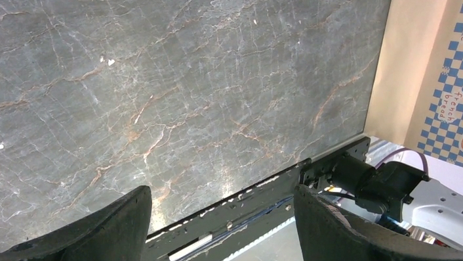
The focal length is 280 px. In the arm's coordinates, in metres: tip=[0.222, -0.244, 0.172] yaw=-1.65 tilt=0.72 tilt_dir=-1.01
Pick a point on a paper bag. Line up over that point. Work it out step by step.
Paper bag: at (460, 82)
Spot straight below the gripper: (123, 110)
Gap right in the image ~ 0.443 m
Gap up in the image ~ -0.010 m, after correcting for the viewing angle (in raw pixels, the point is above the landing spot)
Image right, in the arm's axes = (cos(yaw), sin(yaw)) = (cos(-1.65), sin(-1.65)) = (-0.079, -0.997)
Image up, in the arm's axes = (-sin(yaw), cos(yaw)) = (0.997, -0.079)
Move = gap right * image right + gap up * image up = 0.443 * (-0.079, -0.997) + (-0.010) * (0.997, -0.079) = (-0.045, -0.441) m
New position = tip + move = (0.222, -0.244) + (-0.045, -0.441) = (0.177, -0.685) m
Length of the move = sqrt((-0.045)**2 + (-0.441)**2) = 0.443 m
Lined up already (within 0.02 m)? 0.443 >= 0.02, so no
